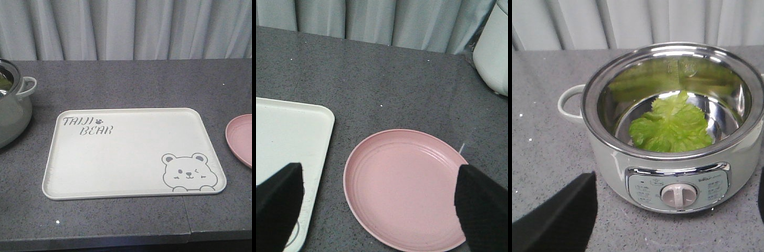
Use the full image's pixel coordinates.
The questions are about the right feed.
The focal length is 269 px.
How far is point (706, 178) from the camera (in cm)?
28.4
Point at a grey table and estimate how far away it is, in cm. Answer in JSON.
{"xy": [541, 142], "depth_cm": 47.9}
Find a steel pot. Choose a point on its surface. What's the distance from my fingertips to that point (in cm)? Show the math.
Where the fingertips would meet: at (676, 186), depth ≈ 12.0 cm
Steel pot: at (678, 188), depth ≈ 28.2 cm
Ahead = object depth − fingertip depth = 28.2 − 12.0 = 16.2 cm
Right of the fingertips ≈ 0.2 cm
Down from the fingertips ≈ 4.2 cm
Distance = √(ahead² + right² + down²) = √(16.2² + 0.2² + 4.2²) = 16.7 cm
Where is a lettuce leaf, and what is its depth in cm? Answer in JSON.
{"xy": [672, 127], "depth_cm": 39.1}
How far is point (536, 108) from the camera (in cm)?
54.8
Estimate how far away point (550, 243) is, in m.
0.075
